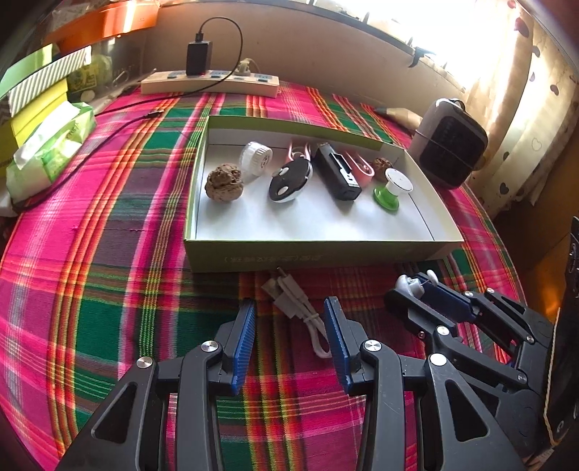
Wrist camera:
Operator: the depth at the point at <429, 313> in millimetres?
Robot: 108 mm.
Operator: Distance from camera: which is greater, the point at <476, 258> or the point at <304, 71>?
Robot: The point at <304, 71>.
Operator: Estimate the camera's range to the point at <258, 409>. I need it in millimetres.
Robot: 97 mm.
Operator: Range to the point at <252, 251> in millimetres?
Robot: 118 mm.
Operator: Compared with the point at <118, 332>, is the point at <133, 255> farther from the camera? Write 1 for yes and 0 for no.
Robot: 1
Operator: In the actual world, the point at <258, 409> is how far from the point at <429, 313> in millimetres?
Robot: 111 mm.
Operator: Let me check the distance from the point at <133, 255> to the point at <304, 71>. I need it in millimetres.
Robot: 553 mm.
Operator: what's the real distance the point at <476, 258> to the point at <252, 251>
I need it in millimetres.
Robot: 298 mm.
